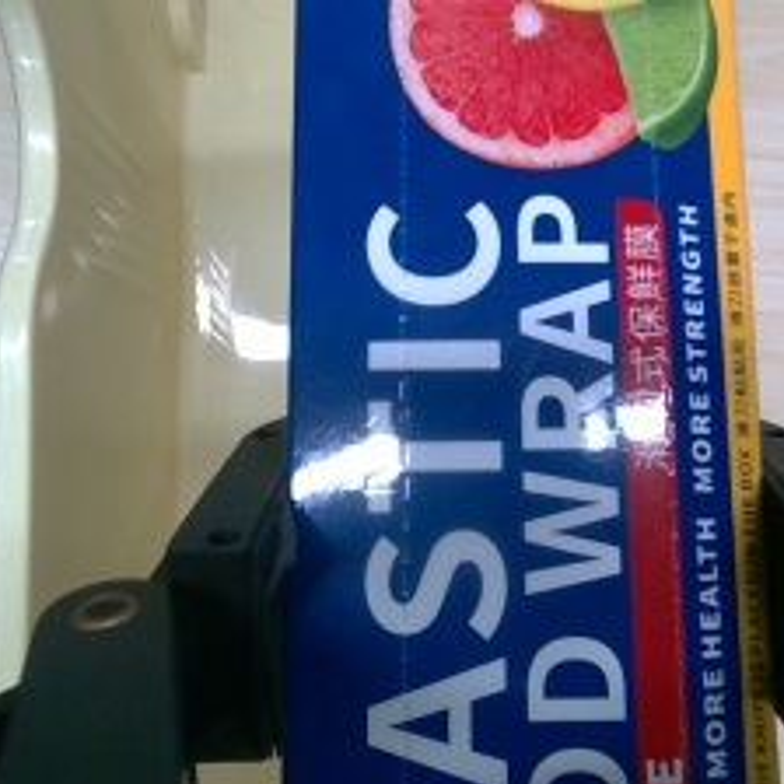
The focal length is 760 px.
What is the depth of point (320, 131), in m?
0.089
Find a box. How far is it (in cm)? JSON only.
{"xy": [530, 670], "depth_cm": 8.1}
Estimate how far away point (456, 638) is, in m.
0.082
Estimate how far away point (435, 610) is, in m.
0.082
